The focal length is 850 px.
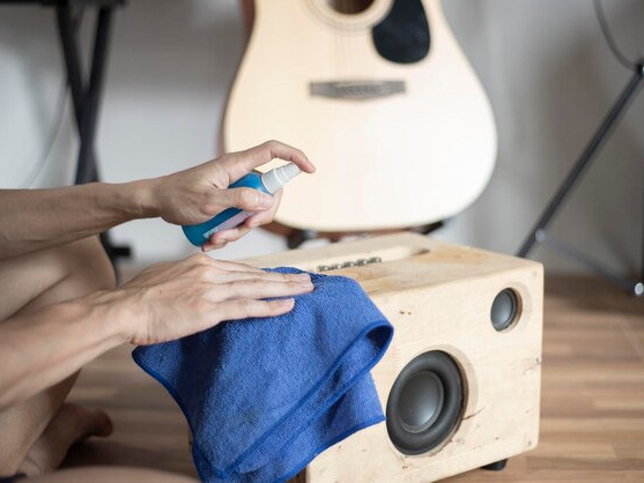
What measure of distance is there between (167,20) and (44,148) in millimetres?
454

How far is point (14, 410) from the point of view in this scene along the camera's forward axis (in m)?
0.95

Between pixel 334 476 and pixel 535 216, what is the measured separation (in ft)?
4.36

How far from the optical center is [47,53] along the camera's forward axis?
6.94 ft

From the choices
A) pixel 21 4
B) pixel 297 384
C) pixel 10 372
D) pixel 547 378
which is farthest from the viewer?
pixel 21 4

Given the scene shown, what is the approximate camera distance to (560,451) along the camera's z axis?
3.89 feet

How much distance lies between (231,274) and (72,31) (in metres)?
1.17

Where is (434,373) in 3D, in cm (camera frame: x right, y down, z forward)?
(14, 16, 103)

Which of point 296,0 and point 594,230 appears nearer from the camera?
point 296,0

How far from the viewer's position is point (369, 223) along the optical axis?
1522mm

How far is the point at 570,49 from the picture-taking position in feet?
6.68

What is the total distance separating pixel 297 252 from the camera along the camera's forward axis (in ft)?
3.75

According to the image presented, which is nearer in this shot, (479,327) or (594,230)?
(479,327)

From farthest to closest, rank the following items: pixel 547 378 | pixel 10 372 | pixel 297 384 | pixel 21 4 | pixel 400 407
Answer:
1. pixel 21 4
2. pixel 547 378
3. pixel 400 407
4. pixel 297 384
5. pixel 10 372

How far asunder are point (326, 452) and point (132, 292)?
318mm

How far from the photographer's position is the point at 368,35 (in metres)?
1.63

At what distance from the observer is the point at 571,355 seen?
5.12ft

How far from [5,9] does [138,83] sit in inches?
14.1

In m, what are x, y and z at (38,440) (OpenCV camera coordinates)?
(-0.37, 0.26, 1.11)

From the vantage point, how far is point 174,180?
3.13 feet

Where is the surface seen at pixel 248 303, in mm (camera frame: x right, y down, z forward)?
(-70, 58, 803)

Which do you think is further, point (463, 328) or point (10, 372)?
point (463, 328)

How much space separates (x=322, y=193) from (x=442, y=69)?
14.0 inches
